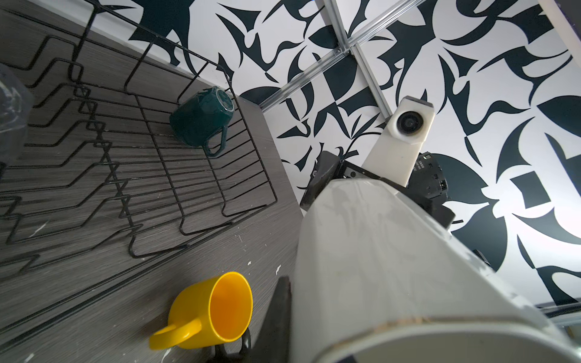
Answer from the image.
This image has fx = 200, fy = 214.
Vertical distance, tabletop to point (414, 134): 389 mm.
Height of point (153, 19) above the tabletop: 54 mm.
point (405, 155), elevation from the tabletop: 376 mm.
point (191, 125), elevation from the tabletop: 68 mm.
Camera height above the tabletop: 354 mm.
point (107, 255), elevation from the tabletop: 0 mm.
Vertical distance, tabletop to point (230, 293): 63 mm.
